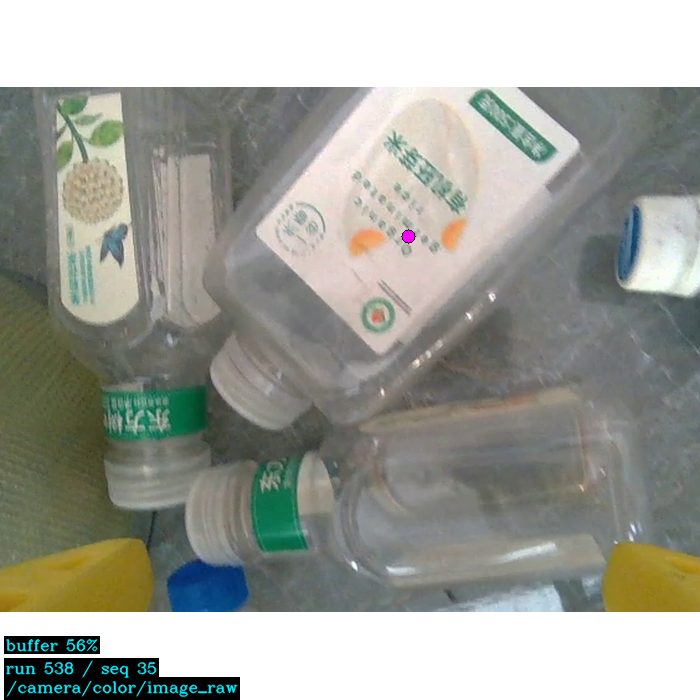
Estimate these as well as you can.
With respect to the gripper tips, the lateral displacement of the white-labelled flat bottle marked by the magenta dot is 1cm to the right.
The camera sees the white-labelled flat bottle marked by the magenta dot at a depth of 15cm.
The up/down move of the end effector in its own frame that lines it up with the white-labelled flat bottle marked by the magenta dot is 5cm up.
